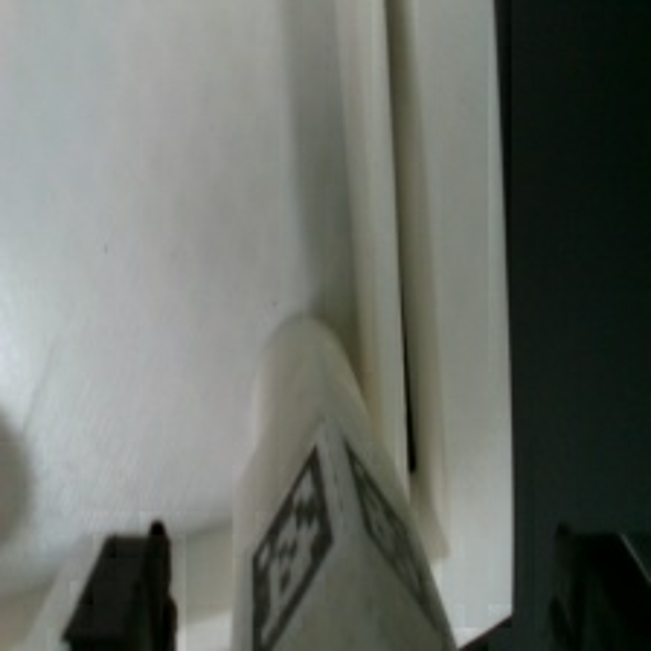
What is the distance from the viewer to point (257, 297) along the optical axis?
0.139 meters

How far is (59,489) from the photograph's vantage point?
13.6 cm

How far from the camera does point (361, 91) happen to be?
0.407 feet

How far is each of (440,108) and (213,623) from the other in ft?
0.317

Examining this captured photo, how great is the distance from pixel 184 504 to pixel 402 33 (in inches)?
3.93

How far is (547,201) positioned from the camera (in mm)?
152

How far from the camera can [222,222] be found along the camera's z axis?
0.134 meters

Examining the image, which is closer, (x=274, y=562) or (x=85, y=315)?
(x=274, y=562)

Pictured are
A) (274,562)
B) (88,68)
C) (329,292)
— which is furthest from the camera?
(329,292)

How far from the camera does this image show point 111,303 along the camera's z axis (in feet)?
0.433

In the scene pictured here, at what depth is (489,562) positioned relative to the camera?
0.135m

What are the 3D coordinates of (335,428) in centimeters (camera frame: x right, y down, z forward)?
(0.1, 1.2, 9.3)

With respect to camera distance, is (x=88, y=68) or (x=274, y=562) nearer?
(x=274, y=562)

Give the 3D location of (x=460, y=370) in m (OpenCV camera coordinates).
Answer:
(0.035, 0.007, 0.122)

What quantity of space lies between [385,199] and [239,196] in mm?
42

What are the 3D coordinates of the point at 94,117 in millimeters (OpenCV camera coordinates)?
(-63, -31, 123)

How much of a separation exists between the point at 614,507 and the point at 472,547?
8.4 cm

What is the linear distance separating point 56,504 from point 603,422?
0.186 metres

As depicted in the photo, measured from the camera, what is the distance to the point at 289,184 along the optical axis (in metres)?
0.135

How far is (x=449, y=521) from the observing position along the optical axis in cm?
13.0

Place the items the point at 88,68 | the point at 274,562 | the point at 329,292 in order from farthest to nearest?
the point at 329,292 → the point at 88,68 → the point at 274,562

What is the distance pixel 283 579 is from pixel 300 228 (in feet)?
0.233
